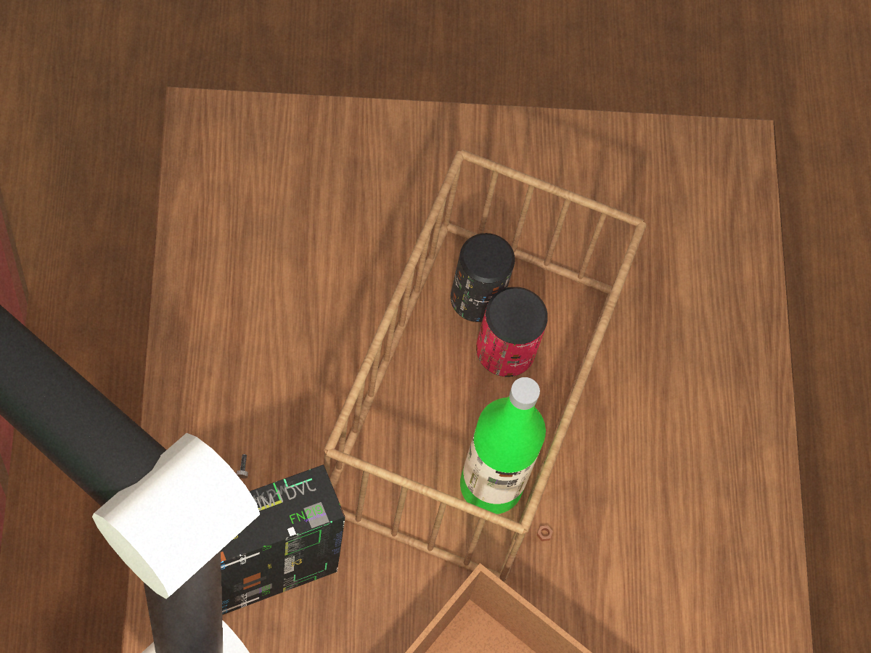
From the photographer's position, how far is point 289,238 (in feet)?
7.513

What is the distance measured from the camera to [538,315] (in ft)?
7.074

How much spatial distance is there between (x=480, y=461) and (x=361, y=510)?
15.9cm

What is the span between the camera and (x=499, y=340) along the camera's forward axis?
7.050 ft

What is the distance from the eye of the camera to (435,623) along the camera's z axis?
6.512 feet

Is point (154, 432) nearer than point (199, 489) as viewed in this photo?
No

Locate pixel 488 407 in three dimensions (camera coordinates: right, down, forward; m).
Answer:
(0.059, 0.089, 2.010)

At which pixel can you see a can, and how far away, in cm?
(511, 331), 214.5 cm

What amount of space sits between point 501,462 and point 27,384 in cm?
70.4

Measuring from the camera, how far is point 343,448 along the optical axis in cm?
209.4

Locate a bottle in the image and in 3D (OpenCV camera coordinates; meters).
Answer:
(504, 449), at (0.074, 0.134, 1.986)

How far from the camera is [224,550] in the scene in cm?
190.6

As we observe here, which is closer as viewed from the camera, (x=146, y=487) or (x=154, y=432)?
(x=146, y=487)

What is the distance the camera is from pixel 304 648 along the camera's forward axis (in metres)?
2.082

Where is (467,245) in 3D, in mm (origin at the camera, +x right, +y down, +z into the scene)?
(37, -96, 2171)

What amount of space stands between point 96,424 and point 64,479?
1.491 metres

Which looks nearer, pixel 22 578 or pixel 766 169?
pixel 766 169

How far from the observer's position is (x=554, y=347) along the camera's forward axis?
2262mm

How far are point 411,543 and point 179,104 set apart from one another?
2.153 ft
